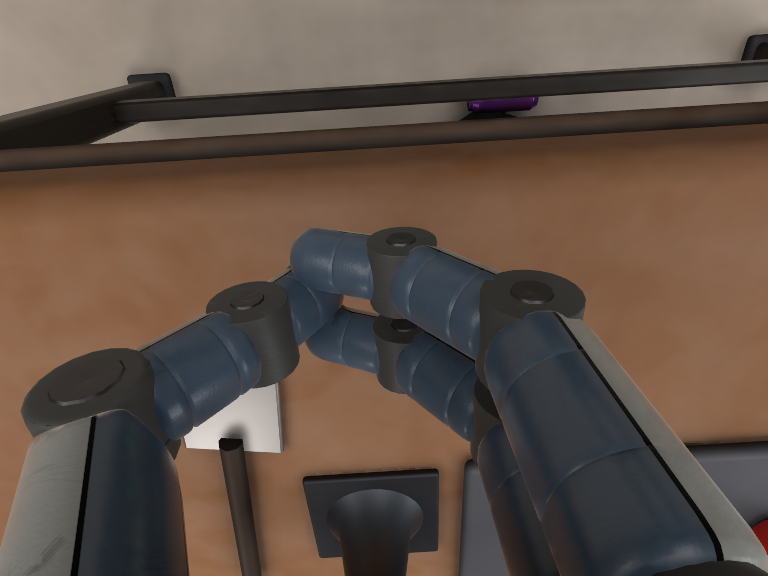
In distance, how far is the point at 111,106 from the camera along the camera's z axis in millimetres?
678

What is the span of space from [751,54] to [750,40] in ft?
0.082

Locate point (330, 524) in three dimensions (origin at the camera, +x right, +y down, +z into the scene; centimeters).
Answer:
(-3.0, 13.4, 25.4)

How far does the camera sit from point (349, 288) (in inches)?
4.10

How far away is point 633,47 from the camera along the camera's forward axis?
0.860m

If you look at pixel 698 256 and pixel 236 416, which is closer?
pixel 698 256

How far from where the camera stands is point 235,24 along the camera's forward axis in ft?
2.697

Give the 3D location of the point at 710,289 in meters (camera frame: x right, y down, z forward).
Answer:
(0.139, 0.001, 0.191)

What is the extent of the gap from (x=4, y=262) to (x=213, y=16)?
0.817m

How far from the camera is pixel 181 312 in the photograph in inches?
7.45

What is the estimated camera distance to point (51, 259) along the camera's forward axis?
0.175 m

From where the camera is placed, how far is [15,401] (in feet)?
0.695

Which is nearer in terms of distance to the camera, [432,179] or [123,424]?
[123,424]

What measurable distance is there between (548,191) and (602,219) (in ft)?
0.083

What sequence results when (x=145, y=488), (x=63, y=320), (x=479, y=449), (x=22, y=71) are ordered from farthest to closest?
(x=22, y=71) → (x=63, y=320) → (x=479, y=449) → (x=145, y=488)

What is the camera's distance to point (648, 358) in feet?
0.687

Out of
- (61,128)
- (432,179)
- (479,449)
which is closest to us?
(479,449)

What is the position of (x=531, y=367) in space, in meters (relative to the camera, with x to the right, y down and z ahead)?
(0.021, 0.011, 0.063)

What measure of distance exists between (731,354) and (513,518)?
0.199m

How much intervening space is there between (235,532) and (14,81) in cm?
102.1

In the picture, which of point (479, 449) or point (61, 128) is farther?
point (61, 128)

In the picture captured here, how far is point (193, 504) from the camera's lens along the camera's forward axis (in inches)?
10.01

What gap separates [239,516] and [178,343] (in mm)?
194
